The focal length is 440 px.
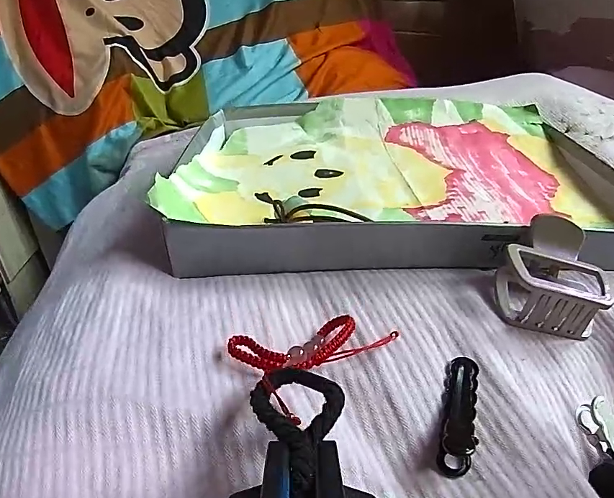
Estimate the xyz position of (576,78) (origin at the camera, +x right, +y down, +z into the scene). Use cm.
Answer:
(77.2, -54.3, 105.6)

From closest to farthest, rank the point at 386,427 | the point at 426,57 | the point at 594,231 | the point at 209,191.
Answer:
the point at 386,427, the point at 594,231, the point at 209,191, the point at 426,57

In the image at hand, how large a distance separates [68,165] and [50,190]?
98mm

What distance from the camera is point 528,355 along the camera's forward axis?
180mm

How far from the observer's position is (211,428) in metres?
0.139

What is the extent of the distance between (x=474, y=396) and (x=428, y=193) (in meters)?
0.192

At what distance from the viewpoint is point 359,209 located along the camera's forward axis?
0.295 metres

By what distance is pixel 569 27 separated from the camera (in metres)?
1.296

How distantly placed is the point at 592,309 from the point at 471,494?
0.117 meters

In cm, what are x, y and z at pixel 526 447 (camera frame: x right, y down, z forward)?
(8.2, 6.9, 13.6)

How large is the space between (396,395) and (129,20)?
1.400 meters

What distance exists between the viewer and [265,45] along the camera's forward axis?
1.240m

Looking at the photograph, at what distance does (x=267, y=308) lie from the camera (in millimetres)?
205

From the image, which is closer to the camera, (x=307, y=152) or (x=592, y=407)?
(x=592, y=407)

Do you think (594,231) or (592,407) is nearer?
(592,407)

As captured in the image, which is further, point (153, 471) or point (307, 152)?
point (307, 152)

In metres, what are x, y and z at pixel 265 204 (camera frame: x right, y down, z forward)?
(-0.029, -0.031, 0.306)

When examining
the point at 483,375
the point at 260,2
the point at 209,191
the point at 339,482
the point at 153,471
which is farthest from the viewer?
the point at 260,2

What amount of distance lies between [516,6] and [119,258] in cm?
198.4

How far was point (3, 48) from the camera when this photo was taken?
0.977 metres

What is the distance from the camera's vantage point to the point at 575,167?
0.370m

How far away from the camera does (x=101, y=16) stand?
109.5cm

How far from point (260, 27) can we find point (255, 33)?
0.026 meters
